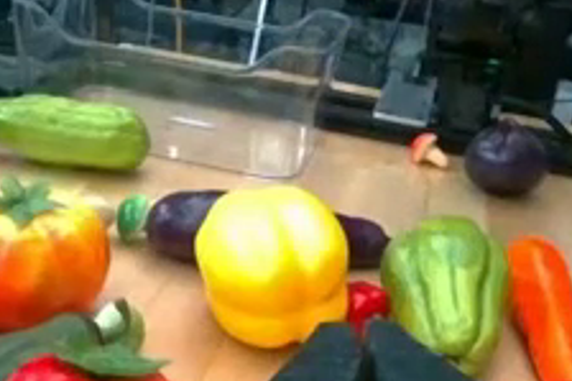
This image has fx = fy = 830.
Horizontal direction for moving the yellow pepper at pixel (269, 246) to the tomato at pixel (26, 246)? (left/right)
Left

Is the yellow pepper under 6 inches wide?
Yes

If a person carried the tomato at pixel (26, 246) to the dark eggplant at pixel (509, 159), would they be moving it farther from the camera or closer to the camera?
Farther

